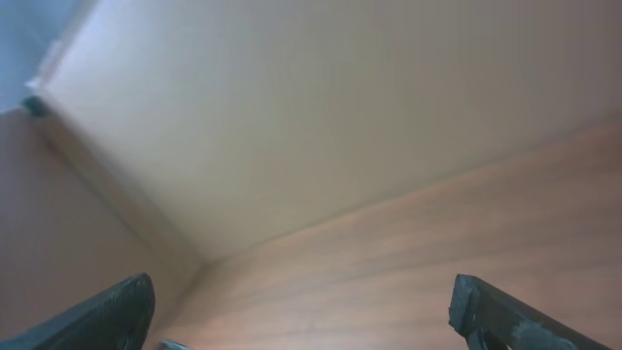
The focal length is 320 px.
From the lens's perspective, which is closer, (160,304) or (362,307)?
(362,307)

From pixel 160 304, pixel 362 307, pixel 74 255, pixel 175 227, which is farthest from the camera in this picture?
pixel 175 227

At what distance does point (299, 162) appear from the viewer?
0.772 metres

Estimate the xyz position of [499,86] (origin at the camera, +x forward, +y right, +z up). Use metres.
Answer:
(0.540, 0.330, 0.152)

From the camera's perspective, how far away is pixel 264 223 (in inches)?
36.57

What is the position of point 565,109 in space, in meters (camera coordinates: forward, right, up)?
(0.522, 0.431, 0.109)

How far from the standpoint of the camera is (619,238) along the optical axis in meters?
0.341

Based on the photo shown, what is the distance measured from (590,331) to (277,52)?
2.051ft

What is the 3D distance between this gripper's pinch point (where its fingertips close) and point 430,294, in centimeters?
39.9

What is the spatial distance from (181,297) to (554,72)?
3.626 feet

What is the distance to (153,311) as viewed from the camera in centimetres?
9.5

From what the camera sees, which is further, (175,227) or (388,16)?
(175,227)

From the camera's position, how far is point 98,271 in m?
0.902

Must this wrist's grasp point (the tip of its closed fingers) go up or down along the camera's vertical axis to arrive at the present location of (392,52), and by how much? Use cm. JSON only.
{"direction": "up", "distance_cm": 25.8}

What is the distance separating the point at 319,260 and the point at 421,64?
1.446 feet

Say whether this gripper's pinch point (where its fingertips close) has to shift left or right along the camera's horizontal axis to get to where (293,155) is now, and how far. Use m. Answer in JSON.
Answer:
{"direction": "left", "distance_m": 0.035}

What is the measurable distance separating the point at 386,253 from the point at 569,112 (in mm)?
387

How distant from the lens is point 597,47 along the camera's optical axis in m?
0.468

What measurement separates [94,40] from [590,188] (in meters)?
1.063

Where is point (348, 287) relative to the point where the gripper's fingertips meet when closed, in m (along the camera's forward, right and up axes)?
(0.455, 0.071, -0.163)

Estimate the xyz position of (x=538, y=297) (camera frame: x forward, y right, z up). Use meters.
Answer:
(0.341, 0.253, -0.134)

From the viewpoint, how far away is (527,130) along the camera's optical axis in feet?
1.834

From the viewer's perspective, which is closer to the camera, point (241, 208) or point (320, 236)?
point (320, 236)

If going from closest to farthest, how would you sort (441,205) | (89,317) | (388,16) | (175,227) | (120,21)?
(89,317) < (388,16) < (441,205) < (120,21) < (175,227)

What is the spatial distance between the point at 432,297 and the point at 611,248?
201mm

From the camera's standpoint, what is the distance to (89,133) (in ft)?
3.293

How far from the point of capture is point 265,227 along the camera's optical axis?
3.080 feet
